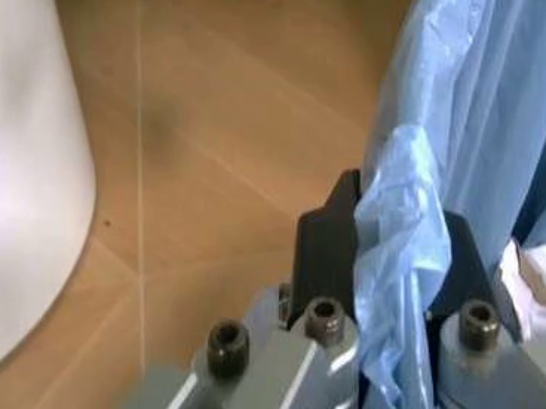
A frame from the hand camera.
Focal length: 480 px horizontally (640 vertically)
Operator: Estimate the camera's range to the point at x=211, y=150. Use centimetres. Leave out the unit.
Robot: 59.4
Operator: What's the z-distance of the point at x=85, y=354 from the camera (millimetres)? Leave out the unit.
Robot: 467
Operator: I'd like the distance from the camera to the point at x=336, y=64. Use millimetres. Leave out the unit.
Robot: 684
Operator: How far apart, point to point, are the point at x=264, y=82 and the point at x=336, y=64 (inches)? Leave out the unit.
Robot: 4.2
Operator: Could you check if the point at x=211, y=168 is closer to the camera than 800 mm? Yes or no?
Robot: yes
